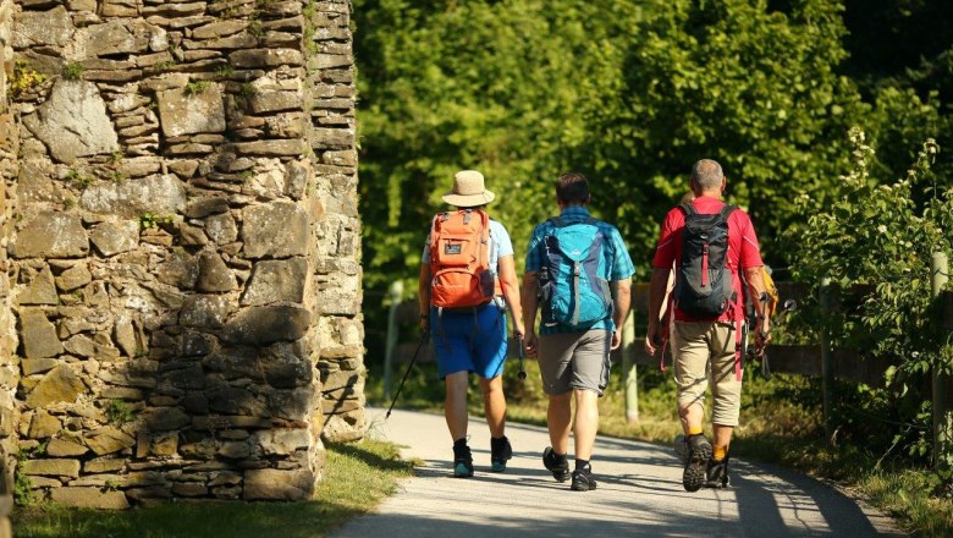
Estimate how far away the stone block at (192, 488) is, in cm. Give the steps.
Edge pixels: (172, 489), (207, 490)
Actual span ~ 18.3 cm
Span in the image = sqrt((207 - 172)**2 + (490 - 489)**2) = 35 px
Focal length ~ 3260 px
Depth = focal length * actual span / span in the image = 3260 * 18.3 / 35 = 1704.5 cm
